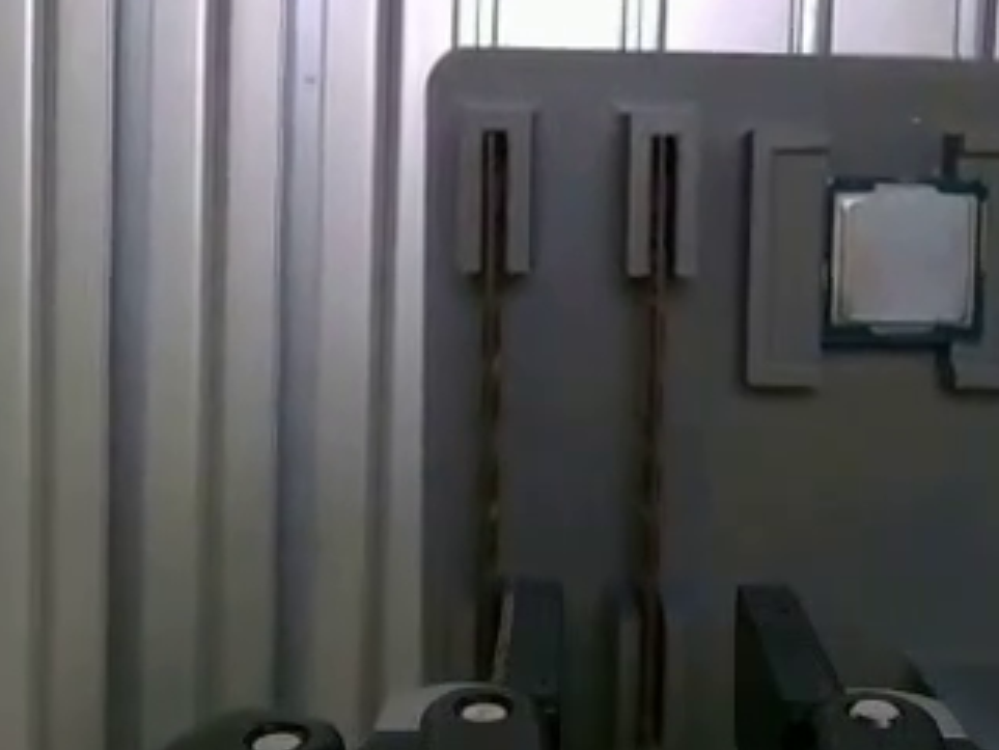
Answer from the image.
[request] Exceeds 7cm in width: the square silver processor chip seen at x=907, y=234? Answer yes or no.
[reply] no
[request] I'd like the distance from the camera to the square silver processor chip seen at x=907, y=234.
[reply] Roughly 27.1cm from the viewpoint.
